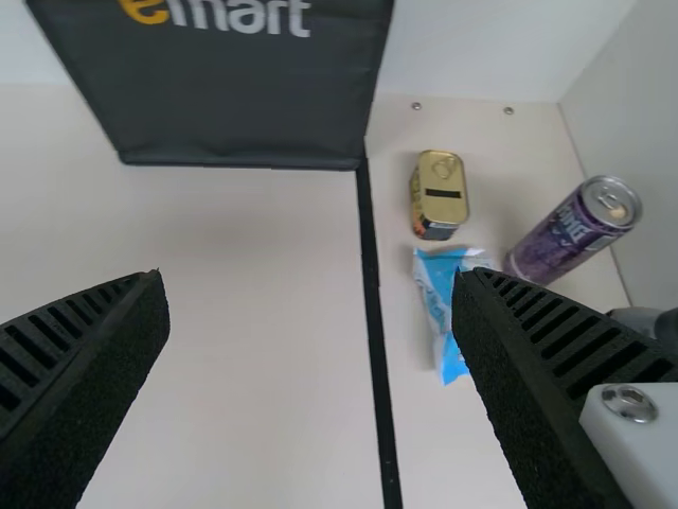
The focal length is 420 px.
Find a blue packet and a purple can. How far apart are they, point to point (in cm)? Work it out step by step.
Blue packet: pixel (434, 267), depth ≈ 42.8 cm
Purple can: pixel (604, 209), depth ≈ 35.5 cm
Gap across the image ≈ 14.1 cm
Depth gap = 42.8 − 35.5 = 7.3 cm
Distance = √(gap across the image² + depth gap²) = √(14.1² + 7.3²) = 15.9 cm
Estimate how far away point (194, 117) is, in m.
0.444
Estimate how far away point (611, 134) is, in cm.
52.5
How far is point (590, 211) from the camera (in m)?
0.353
